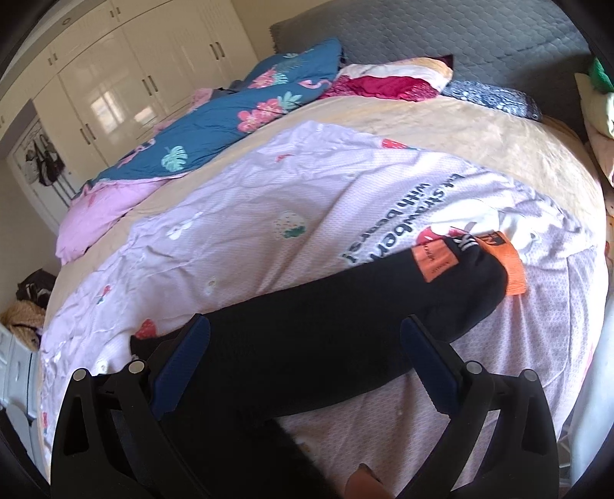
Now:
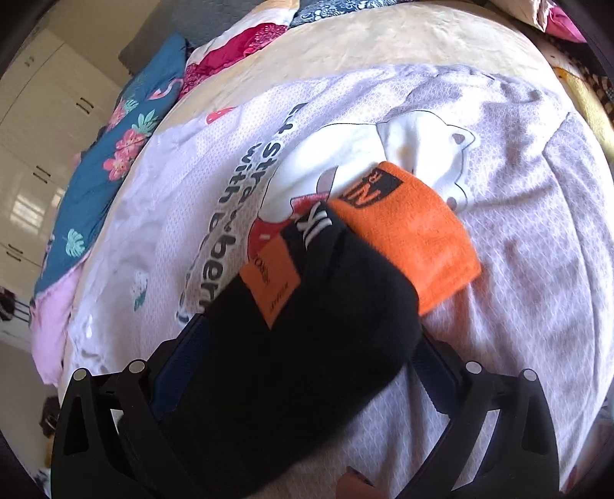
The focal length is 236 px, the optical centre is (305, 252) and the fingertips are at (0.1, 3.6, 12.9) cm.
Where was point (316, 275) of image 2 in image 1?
[467, 262]
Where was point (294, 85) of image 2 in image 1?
[455, 159]
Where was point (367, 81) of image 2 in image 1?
[499, 183]
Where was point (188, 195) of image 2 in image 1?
[367, 186]
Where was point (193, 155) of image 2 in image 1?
[368, 161]
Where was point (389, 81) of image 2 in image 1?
[510, 190]
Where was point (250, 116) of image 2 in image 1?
[424, 163]
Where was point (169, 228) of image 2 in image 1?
[349, 199]
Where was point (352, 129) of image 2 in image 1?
[487, 208]
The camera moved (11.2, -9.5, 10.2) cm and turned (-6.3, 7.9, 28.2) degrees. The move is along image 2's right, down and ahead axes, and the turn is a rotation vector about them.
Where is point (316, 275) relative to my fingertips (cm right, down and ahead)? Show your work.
Match in image 1: (467, 262)
Lens distortion: too large to triangulate
Depth ≈ 10.8 cm
Right of the camera = (x − centre x) × depth ÷ focal length = (316 − 305) × 10.8 ÷ 236 = 0.5 cm
Down from the camera = (y − centre y) × depth ÷ focal length = (275 − 252) × 10.8 ÷ 236 = 1.1 cm
From the fingertips = (right, down, depth) − fingertips = (0.5, 1.1, 10.8) − (0.1, 3.6, 12.9) = (0.4, -2.5, -2.1) cm
Between the fingers? no
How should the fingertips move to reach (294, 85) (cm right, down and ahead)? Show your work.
Match in image 1: (455, 159)
Lens distortion: too large to triangulate
Depth ≈ 21.9 cm
Right of the camera ≈ -1.2 cm
Down from the camera ≈ -19.0 cm
From the fingertips = (right, down, depth) − fingertips = (-1.2, -19.0, 21.9) − (0.1, 3.6, 12.9) = (-1.3, -22.6, 9.0) cm
Between the fingers? no
